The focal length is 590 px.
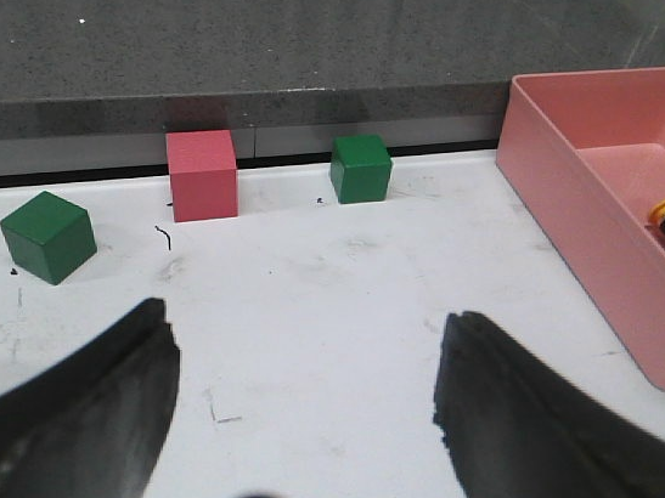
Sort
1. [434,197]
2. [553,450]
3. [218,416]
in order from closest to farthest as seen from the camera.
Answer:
[553,450]
[218,416]
[434,197]

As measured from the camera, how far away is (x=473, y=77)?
0.607 metres

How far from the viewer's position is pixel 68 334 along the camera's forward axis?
1.513 feet

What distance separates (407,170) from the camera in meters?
0.642

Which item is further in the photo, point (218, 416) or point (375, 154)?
point (375, 154)

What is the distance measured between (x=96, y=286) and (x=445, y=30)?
0.467 meters

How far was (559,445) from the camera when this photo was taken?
0.078m

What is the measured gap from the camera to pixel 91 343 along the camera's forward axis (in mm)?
91

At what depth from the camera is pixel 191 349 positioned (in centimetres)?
46.3

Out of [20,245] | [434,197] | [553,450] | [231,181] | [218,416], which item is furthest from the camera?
[434,197]

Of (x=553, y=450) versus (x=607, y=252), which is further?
(x=607, y=252)

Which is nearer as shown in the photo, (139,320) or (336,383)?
(139,320)

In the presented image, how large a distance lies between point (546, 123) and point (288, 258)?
268 mm

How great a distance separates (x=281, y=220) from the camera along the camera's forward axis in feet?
1.870

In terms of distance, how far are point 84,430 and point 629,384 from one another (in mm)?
487

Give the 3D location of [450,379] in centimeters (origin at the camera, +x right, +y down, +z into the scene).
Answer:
(2.1, 2.4, 11.1)

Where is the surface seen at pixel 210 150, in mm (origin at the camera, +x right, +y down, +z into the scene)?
(-111, -90, 537)

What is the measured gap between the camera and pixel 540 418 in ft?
0.269

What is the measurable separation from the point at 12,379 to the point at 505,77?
20.53 inches

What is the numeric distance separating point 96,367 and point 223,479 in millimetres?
342

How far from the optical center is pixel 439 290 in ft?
1.736

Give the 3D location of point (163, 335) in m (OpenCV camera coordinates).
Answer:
(-0.029, 0.015, 0.104)
